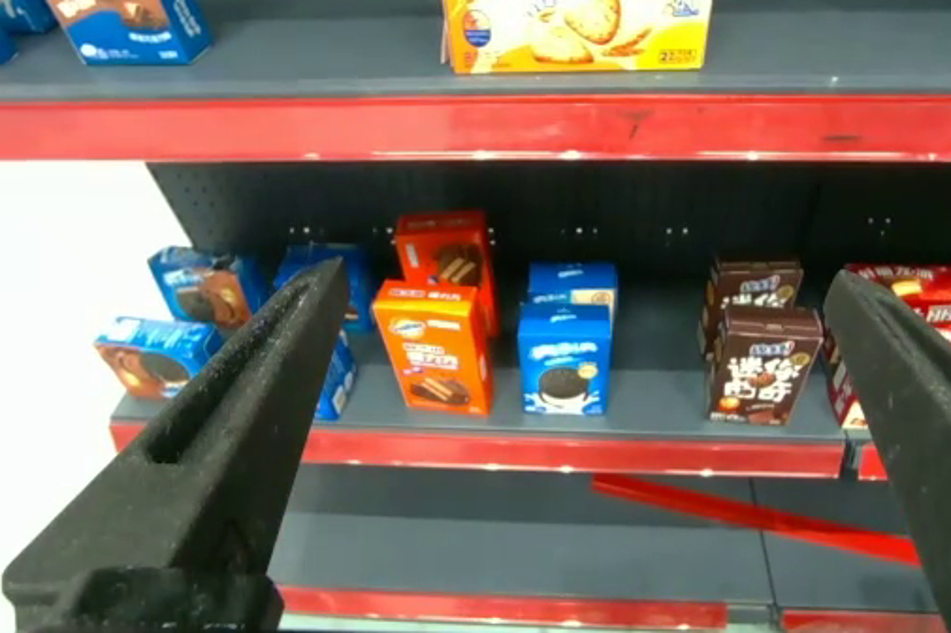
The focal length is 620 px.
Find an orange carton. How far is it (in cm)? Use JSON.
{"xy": [428, 315], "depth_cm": 62.4}
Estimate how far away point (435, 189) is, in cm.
83.1
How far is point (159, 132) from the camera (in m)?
0.43
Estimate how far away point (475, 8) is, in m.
0.39
